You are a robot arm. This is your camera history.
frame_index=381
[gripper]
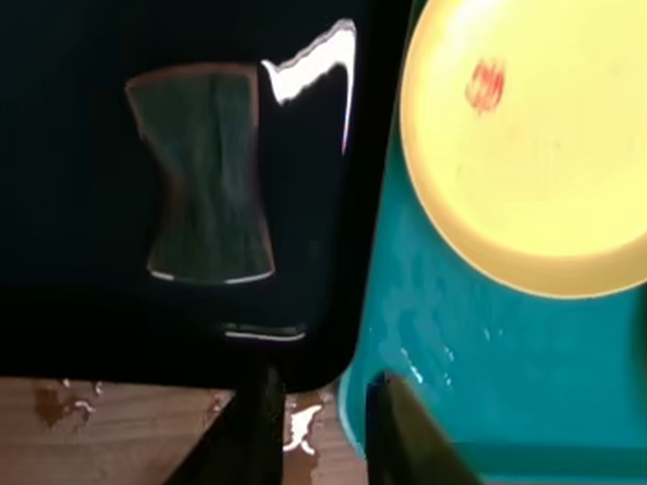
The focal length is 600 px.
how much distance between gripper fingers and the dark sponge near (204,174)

around 0.166 m

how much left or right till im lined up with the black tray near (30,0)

left 0.123 m

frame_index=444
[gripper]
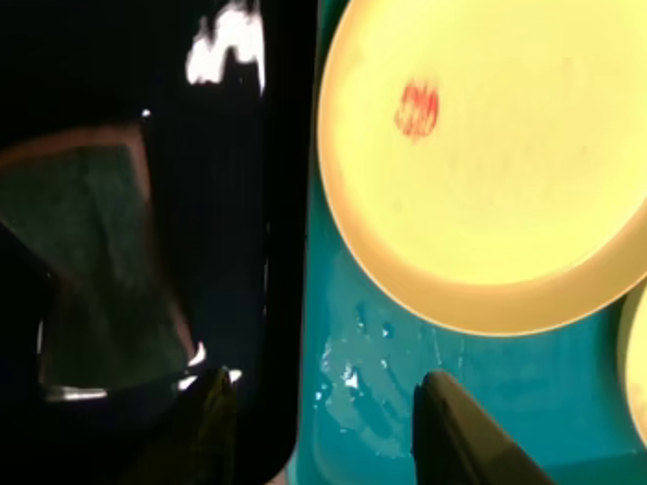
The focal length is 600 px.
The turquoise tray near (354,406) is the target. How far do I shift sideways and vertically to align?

right 0.013 m, then down 0.139 m

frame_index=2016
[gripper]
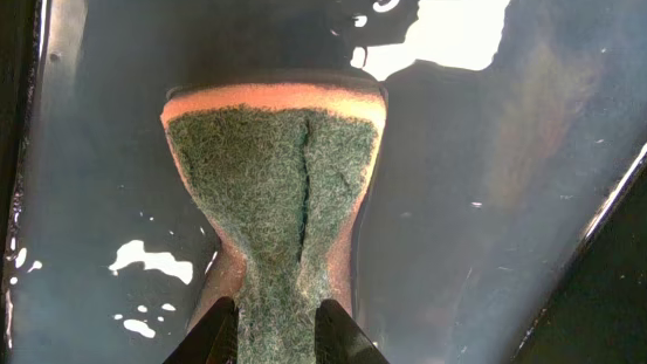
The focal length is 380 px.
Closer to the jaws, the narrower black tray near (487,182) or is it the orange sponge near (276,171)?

the orange sponge

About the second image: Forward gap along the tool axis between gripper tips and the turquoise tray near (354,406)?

around 0.131 m

